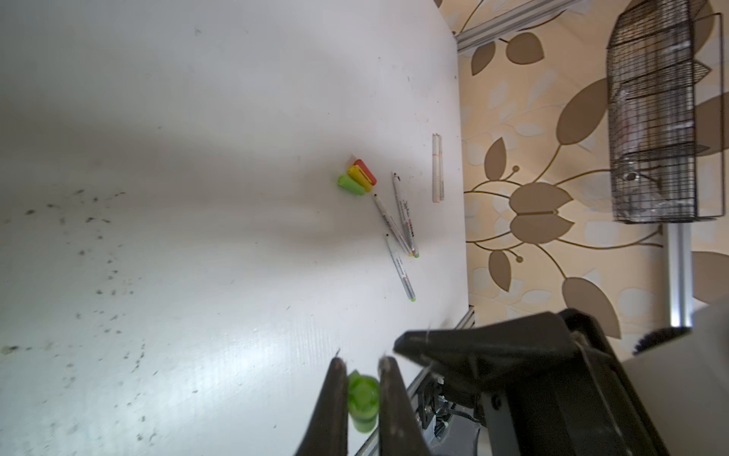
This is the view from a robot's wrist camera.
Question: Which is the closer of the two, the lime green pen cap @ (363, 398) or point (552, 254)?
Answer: lime green pen cap @ (363, 398)

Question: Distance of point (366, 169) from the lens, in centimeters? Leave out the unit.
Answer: 32.3

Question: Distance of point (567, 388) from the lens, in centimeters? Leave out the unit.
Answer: 10.8

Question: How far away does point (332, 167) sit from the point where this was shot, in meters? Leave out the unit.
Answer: 0.284

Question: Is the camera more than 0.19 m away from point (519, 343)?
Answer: No.

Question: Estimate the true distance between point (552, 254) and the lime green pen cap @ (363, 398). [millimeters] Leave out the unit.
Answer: 750

